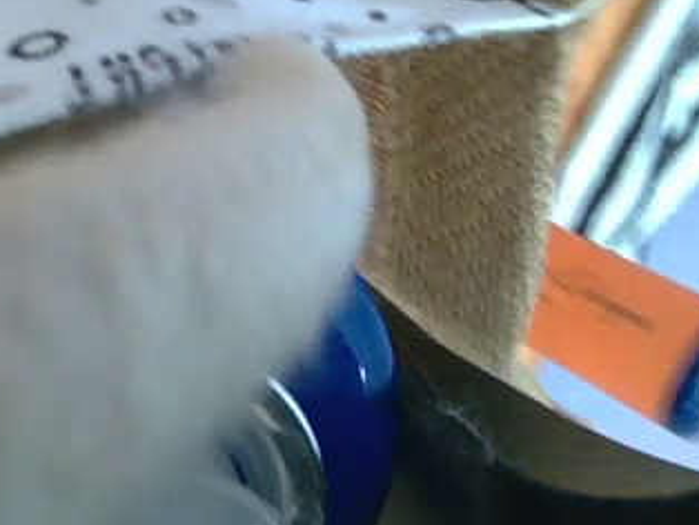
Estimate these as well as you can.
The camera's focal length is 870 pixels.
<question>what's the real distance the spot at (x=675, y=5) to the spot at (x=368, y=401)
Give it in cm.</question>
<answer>43.9 cm</answer>
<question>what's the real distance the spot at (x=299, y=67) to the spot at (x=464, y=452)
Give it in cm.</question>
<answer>4.3 cm</answer>
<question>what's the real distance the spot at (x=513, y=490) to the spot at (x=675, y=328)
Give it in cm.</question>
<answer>32.6 cm</answer>
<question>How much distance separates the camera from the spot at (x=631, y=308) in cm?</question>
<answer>38.0 cm</answer>
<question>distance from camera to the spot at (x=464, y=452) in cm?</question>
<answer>7.9 cm</answer>
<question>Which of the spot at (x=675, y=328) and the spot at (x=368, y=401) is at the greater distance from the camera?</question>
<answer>the spot at (x=675, y=328)</answer>
